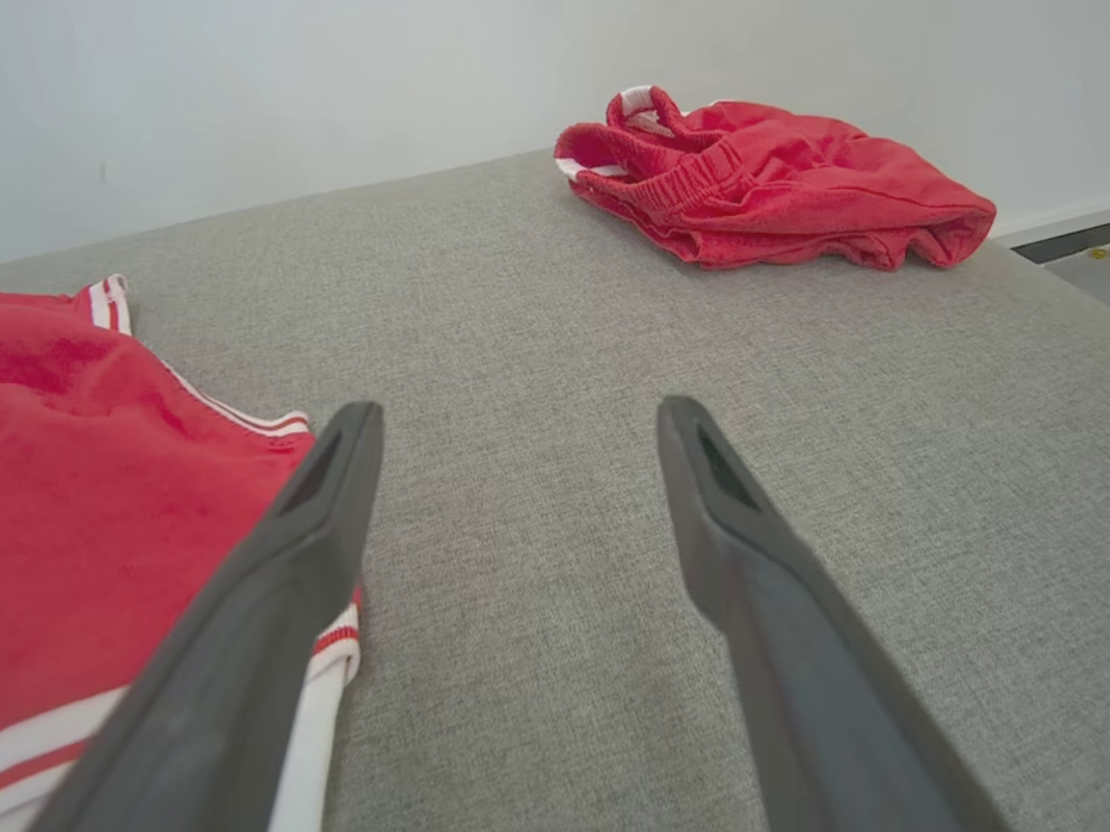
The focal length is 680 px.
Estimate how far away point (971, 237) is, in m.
0.305
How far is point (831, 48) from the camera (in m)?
0.645
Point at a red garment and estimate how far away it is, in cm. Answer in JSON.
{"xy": [745, 181], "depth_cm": 28.9}
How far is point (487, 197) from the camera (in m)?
0.399
